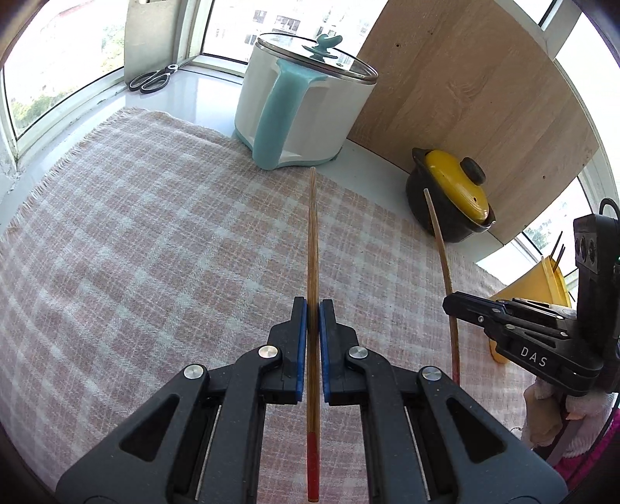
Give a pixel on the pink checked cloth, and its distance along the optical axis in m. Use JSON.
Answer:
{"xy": [136, 240], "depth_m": 0.187}

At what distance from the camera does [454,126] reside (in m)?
0.334

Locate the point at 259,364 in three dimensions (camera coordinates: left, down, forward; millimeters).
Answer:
(17, 39, 71)

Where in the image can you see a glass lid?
[294,46]

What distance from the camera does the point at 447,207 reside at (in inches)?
11.49

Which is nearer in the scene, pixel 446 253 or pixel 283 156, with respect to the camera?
pixel 283 156

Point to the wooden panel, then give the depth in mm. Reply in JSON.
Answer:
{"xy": [484, 97], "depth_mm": 271}

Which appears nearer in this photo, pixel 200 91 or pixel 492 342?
pixel 492 342

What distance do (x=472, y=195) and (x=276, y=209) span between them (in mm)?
279

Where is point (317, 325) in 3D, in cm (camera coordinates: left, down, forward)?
(-0.3, 3.9, 11.3)

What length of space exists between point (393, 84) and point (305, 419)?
1.525 feet

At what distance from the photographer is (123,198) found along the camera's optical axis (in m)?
0.199

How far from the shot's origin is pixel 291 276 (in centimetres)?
22.9

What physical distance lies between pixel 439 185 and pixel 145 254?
366 millimetres

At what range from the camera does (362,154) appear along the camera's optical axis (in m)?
0.404

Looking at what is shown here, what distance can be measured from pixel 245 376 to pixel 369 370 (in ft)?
0.129

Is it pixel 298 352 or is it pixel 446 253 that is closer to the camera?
pixel 298 352

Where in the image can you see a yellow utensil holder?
[543, 282]

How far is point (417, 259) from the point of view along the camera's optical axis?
306 millimetres

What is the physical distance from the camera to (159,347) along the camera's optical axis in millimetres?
152

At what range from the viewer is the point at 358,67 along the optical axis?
9.43 inches
